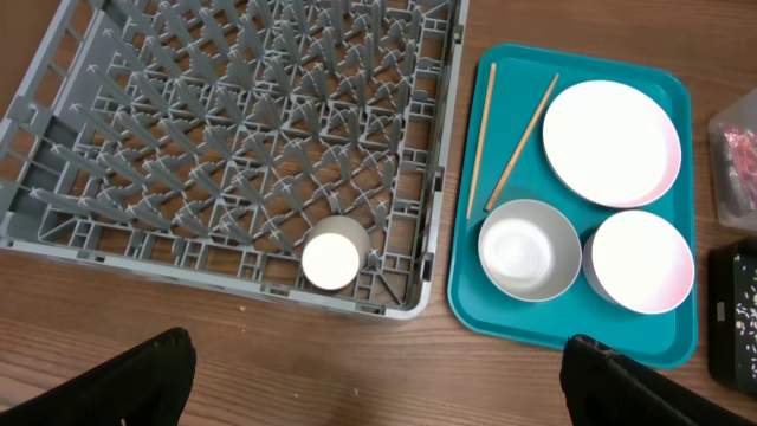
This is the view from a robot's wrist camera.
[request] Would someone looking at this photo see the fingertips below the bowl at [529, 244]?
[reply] Yes.
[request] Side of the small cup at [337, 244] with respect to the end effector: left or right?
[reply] Left!
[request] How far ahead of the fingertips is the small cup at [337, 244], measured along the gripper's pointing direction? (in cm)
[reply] Roughly 25.1 centimeters ahead of the tips.
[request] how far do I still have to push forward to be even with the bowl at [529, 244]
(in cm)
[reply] The bowl at [529, 244]: 34.9 centimeters.
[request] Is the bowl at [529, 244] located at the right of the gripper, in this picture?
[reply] Yes.
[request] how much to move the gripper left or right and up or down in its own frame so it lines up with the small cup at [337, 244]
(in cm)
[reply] Shift 4.0 centimeters to the left and 11.8 centimeters down.
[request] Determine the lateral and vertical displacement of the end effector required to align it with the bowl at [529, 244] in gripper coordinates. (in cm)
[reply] Aligning the claw with the bowl at [529, 244] in the gripper's own frame takes 18.9 centimeters to the right and 17.6 centimeters down.
